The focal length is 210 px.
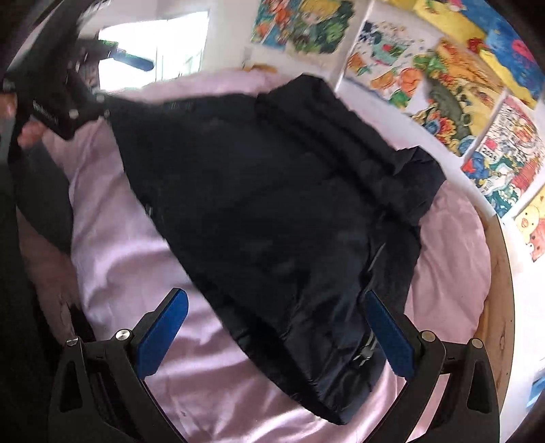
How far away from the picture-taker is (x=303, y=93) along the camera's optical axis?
0.451 metres

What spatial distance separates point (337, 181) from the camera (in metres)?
0.313

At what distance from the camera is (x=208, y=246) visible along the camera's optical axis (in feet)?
0.505

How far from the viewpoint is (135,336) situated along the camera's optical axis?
6.0 centimetres

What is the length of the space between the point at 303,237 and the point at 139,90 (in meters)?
0.448

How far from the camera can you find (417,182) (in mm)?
378

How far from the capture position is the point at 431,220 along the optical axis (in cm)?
35.7

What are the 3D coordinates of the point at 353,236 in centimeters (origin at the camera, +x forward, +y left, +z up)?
(19.5, -7.6, -0.6)

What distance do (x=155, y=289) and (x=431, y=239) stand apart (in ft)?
1.452

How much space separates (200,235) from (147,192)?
66 mm

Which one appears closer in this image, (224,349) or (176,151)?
(224,349)

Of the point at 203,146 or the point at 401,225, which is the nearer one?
the point at 203,146

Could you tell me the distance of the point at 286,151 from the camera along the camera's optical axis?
0.976 ft

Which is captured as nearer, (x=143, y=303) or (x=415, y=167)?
(x=143, y=303)

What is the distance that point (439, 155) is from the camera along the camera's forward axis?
51.5cm

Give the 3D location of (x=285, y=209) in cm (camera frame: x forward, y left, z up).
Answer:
(19.1, -1.0, 1.9)

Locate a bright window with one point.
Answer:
(153, 41)

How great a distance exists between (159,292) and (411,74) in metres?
0.824
